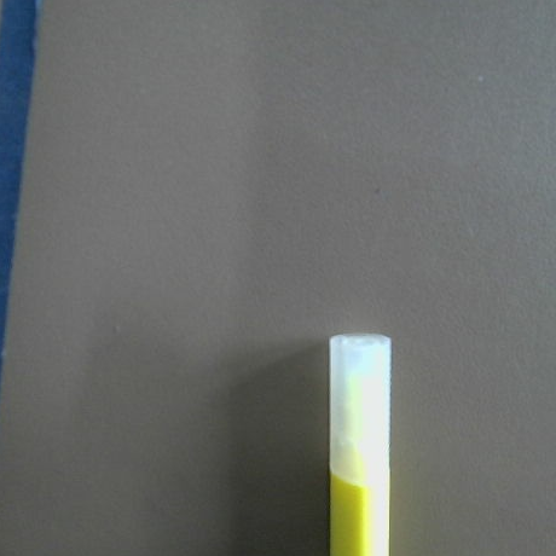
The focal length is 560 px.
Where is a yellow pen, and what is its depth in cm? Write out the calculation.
Pixel: (359, 459)
Edge pixels: (330, 455), (388, 455)
Span in the image = 388 - 330 = 58 px
Real span ~ 1.5 cm
Distance from the camera = focal length * real span / span in the image = 560 * 1.5 / 58 = 14.5 cm
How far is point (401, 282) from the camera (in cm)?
14.8
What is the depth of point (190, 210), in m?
0.14
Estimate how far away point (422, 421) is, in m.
0.15
